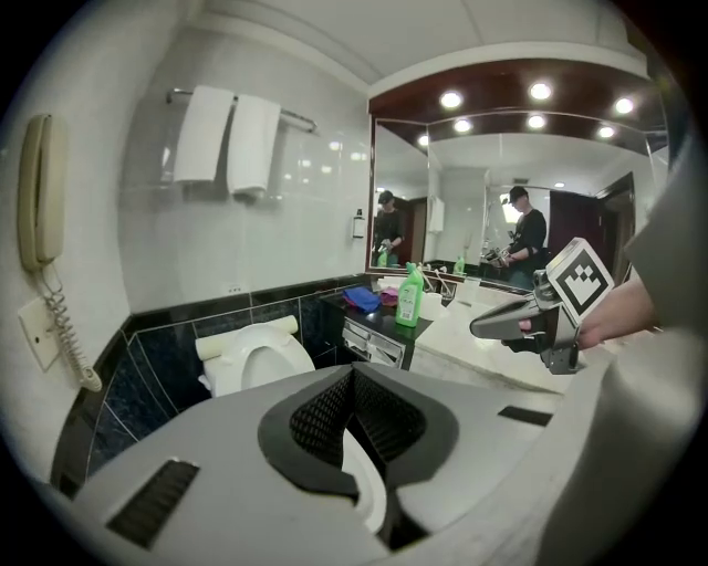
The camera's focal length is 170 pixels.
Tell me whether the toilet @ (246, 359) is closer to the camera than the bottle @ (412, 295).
yes

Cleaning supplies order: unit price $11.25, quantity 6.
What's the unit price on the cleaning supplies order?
The unit price is $11.25.

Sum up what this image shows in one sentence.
A fisheye view of a bathroom with a toilet, a green bottle by the sink, towels on a rail, a wall phone, and a person with a second gripper reflected in the mirror.

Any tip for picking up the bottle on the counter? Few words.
Grip the body gently, keep upright.

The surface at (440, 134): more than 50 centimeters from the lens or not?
yes

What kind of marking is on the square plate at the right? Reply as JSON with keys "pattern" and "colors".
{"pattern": "blocky square fiducial-style marker", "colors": ["black", "white"]}

